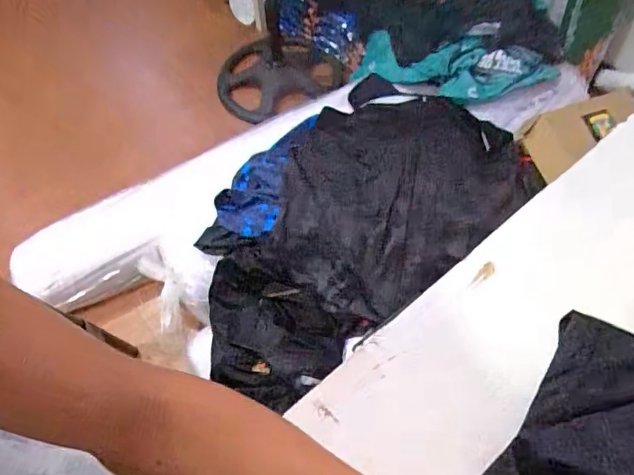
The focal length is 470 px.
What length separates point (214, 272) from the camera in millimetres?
1148

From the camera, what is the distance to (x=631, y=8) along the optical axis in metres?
1.43

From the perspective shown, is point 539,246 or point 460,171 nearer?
point 539,246

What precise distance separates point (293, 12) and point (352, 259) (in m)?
1.18

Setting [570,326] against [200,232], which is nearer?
[570,326]

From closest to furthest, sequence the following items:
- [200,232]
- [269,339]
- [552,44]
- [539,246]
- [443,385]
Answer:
[443,385]
[539,246]
[269,339]
[200,232]
[552,44]

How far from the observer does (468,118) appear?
1.25 meters

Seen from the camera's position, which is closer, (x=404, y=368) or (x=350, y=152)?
(x=404, y=368)

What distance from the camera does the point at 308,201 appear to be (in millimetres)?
1204

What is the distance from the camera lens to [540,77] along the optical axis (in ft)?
4.49

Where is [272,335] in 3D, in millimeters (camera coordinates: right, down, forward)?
(-106, 232, 1101)

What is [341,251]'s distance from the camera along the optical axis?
45.62 inches

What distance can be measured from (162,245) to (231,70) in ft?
2.93

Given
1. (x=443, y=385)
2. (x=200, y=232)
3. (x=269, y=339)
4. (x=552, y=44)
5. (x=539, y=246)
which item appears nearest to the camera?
(x=443, y=385)

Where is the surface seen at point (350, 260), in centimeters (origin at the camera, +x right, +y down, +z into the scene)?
(8.1, 5.7, 114.9)

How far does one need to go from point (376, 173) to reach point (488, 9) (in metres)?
0.72

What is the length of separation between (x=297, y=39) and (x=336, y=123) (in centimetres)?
81.7

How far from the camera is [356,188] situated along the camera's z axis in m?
1.20

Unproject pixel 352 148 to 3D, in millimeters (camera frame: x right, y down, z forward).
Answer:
(94, -236, 1255)

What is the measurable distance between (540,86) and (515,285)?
3.960 ft

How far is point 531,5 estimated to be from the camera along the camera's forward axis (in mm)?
1386

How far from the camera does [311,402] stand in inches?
13.39

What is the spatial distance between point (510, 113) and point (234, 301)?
0.97 meters
